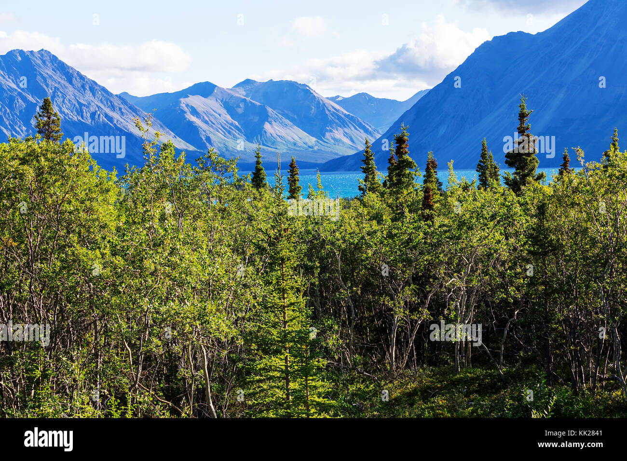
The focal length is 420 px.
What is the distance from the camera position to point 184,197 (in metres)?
23.8

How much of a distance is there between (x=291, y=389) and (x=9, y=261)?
50.7 ft

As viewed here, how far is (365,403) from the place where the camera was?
25094mm

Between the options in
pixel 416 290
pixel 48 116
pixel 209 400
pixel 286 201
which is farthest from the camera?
pixel 48 116

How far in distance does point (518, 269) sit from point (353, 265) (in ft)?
33.5

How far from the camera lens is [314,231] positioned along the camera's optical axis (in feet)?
91.1

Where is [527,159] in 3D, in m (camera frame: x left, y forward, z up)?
(-26.44, 51.81, 8.73)

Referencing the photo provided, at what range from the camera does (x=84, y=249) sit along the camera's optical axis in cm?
1709

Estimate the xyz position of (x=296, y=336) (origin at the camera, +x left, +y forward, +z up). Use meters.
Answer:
(0.83, 20.88, -5.27)

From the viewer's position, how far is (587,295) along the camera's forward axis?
1998cm

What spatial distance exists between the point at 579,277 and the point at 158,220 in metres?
19.7

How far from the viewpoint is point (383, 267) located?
25766 mm

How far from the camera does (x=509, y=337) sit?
32406mm

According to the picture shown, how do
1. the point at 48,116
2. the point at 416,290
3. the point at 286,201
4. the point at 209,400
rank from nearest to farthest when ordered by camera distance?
1. the point at 209,400
2. the point at 286,201
3. the point at 416,290
4. the point at 48,116

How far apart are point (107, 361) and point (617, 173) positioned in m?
26.0

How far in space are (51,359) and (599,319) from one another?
1005 inches

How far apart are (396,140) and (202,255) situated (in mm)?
48793

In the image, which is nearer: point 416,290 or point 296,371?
point 296,371

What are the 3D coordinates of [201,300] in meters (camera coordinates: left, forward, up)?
(4.70, 17.66, -2.94)

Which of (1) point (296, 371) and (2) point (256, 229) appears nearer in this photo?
(1) point (296, 371)

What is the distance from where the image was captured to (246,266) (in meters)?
22.2

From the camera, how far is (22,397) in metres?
20.7

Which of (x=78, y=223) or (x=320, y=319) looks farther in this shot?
(x=320, y=319)
